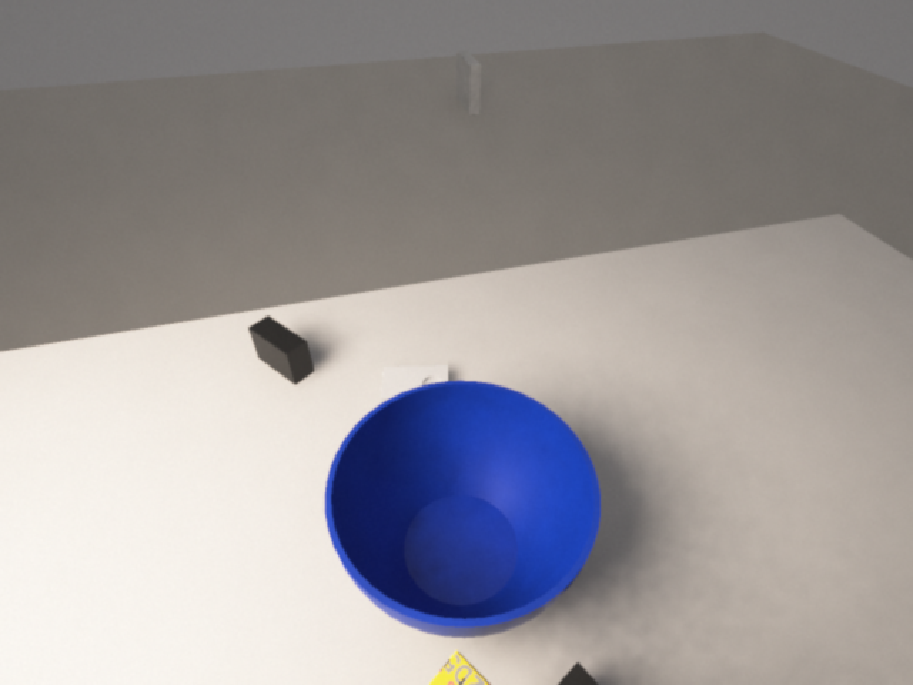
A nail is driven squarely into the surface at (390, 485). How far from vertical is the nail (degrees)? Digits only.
58

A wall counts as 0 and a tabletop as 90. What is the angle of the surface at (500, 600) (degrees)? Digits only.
40

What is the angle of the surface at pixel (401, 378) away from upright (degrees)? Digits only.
90

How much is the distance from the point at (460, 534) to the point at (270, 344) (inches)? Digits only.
10.8

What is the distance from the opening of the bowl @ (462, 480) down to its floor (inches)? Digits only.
3.9

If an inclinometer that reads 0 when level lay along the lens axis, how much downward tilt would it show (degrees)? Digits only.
43

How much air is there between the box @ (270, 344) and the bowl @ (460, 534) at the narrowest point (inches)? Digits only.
6.4

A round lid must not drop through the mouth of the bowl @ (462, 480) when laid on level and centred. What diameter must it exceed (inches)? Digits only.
7.2

